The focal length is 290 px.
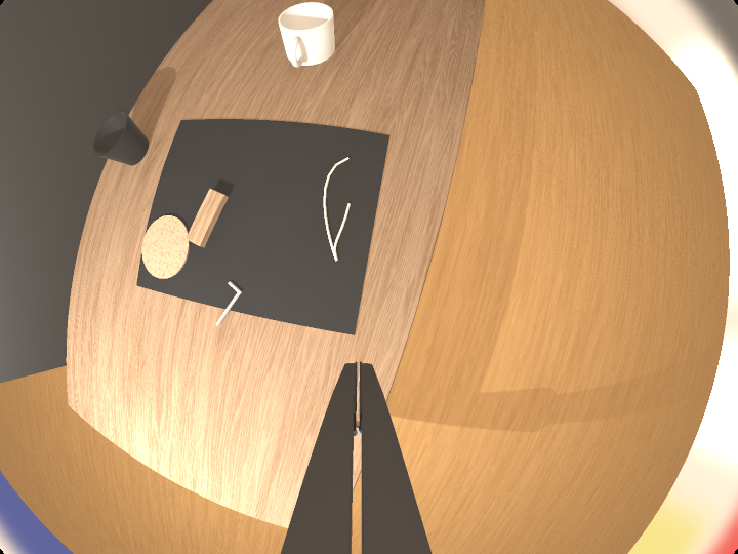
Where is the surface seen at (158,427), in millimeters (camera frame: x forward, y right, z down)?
(362, -378, 269)

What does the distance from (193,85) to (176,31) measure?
457mm

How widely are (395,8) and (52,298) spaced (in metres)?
1.08

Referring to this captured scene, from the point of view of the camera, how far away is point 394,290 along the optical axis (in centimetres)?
39.5

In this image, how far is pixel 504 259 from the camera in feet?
3.86

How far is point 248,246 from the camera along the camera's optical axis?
0.38 m

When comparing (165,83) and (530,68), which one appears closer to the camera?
(165,83)

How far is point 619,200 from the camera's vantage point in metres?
1.25

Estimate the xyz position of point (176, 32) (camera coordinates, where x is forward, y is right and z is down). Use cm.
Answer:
(49.0, -58.2, -74.0)

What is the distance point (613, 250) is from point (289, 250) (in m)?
1.75

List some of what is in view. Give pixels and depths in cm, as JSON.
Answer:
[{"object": "cup", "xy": [128, 143], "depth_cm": 31.8}, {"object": "block", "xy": [206, 218], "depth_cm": 36.4}, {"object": "hex key", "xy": [231, 304], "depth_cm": 37.4}, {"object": "mug", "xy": [309, 40], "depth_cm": 33.8}, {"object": "coaster", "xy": [165, 246], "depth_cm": 37.1}]

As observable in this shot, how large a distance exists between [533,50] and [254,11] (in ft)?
6.08

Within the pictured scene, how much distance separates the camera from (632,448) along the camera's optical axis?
47.52 inches

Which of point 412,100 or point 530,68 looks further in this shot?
point 530,68

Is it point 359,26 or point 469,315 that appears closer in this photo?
point 359,26

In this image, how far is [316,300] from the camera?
0.39 m

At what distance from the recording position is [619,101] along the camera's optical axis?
51.16 inches

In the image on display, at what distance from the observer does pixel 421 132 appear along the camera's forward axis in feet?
1.33
